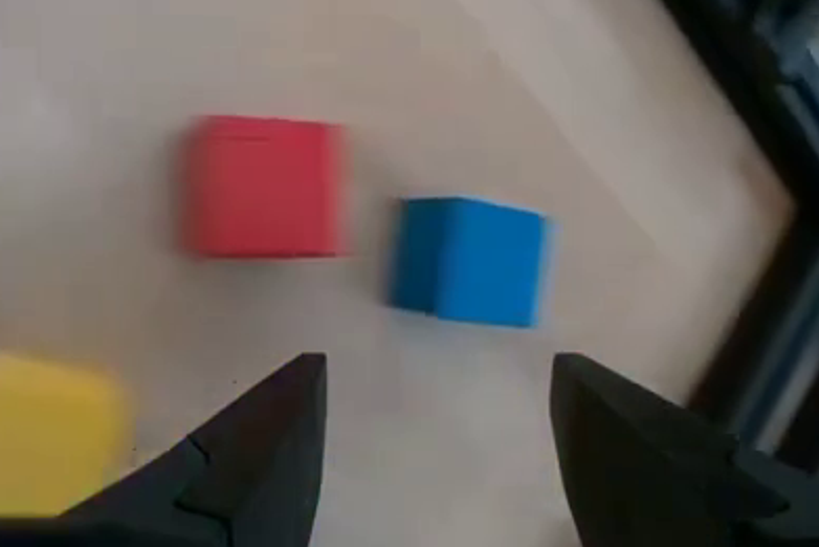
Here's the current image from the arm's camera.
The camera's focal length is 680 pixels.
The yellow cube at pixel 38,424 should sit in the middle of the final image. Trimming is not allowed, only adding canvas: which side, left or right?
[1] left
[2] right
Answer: 1
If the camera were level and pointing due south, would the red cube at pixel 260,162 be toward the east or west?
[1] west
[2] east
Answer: 2
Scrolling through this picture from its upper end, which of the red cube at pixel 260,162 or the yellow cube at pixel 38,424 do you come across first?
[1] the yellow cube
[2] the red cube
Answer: 2
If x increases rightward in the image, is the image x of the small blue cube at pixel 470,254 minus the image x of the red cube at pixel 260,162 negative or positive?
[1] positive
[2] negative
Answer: 1
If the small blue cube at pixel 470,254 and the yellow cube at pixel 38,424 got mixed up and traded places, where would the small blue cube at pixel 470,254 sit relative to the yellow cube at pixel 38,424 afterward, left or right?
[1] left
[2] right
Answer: 1
